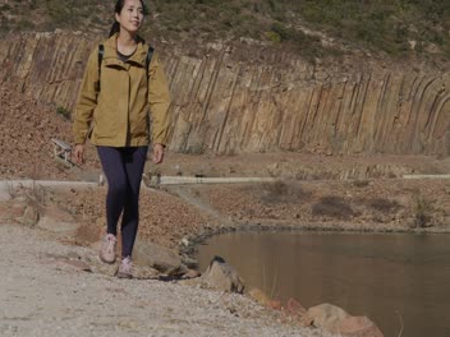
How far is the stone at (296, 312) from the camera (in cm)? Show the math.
Opposite edges: (286, 301), (308, 325)
Actual span ≈ 26.4 cm
Apparent span = √((308 - 286)² + (325 - 301)²) = 33 px
Focal length ≈ 950 px
Distance from the camera = focal length · actual span / apparent span = 950 · 26.4 / 33 = 760.0 cm
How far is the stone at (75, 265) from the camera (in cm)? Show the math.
Opposite edges: (61, 260), (92, 271)
Actual span ≈ 30.4 cm
Apparent span = √((92 - 61)² + (271 - 260)²) = 33 px
Distance from the camera = focal length · actual span / apparent span = 950 · 30.4 / 33 = 875.2 cm
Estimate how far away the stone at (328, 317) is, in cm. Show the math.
Opposite edges: (307, 311), (349, 315)
Actual span ≈ 34.5 cm
Apparent span = √((349 - 307)² + (315 - 311)²) = 42 px
Distance from the camera = focal length · actual span / apparent span = 950 · 34.5 / 42 = 780.4 cm
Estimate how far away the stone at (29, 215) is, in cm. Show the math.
Opposite edges: (30, 205), (30, 225)
Actual span ≈ 28.6 cm
Apparent span = 225 - 205 = 20 px
Distance from the camera = focal length · actual span / apparent span = 950 · 28.6 / 20 = 1358.5 cm
